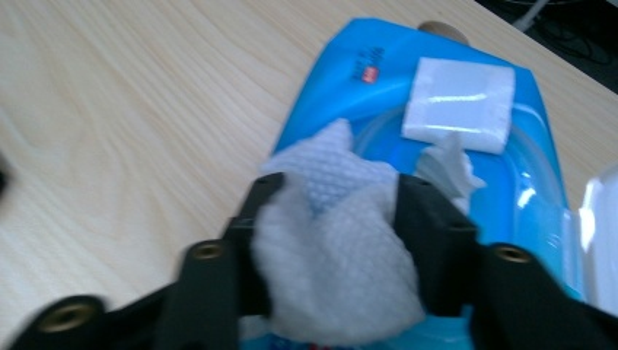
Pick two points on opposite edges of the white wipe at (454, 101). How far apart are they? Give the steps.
True span ≈ 4.1 cm
Edge pixels: (411, 94), (510, 112)
Apparent span = √((510 - 411)² + (112 - 94)²) = 101 px
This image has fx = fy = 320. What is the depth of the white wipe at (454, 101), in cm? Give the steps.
Distance from the camera = focal length × true span / apparent span = 320 × 4.1 / 101 = 13.0 cm
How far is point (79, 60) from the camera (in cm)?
19.6
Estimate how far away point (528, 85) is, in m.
0.139
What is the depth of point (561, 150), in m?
0.233
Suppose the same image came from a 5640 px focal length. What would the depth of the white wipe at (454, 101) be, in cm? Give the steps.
Distance from the camera = focal length × true span / apparent span = 5640 × 4.1 / 101 = 229.0 cm
